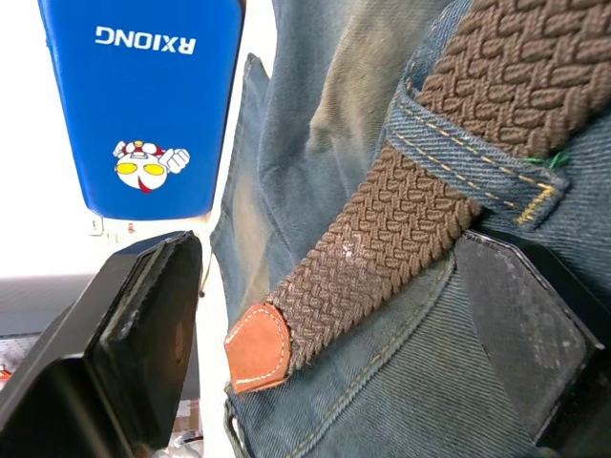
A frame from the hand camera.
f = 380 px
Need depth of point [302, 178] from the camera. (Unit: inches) Around 7.0 in
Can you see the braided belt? Yes
